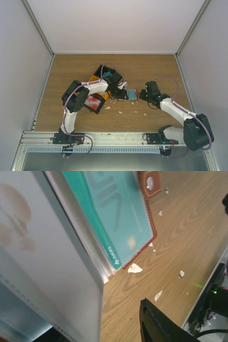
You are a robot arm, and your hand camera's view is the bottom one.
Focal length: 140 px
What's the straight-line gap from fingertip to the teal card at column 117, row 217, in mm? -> About 66 millimeters.
